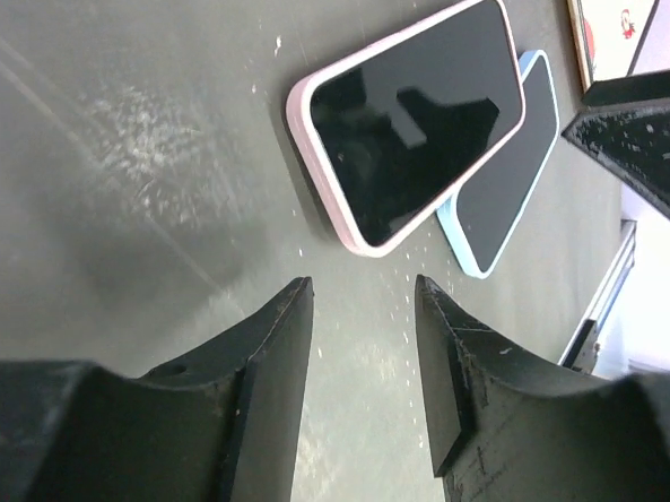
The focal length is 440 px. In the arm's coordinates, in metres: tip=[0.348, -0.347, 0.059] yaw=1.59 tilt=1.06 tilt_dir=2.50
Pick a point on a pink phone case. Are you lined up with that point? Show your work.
Pink phone case: pixel (304, 133)
Spot straight below the gripper: (291, 272)
Error right in the picture ≈ -0.005 m (measured in the arm's xy plane; from this camera angle, the point appears right of the landing spot)
Error up in the picture ≈ 0.052 m
Picture right, in the arm's axes = (cos(yaw), sin(yaw)) = (cos(1.59), sin(1.59)) = (-0.019, 1.000)
Picture up, in the arm's axes = (-sin(yaw), cos(yaw)) = (-1.000, -0.019)
Move = error right * picture right + error up * picture up = -0.005 * (-0.019, 1.000) + 0.052 * (-1.000, -0.019) = (-0.052, -0.006) m
New position = tip + move = (0.348, -0.347) + (-0.052, -0.006) = (0.296, -0.353) m
Distance to move = sqrt((-0.052)^2 + (-0.006)^2) = 0.052 m
Lined up (within 0.02 m)? 0.052 >= 0.02, so no
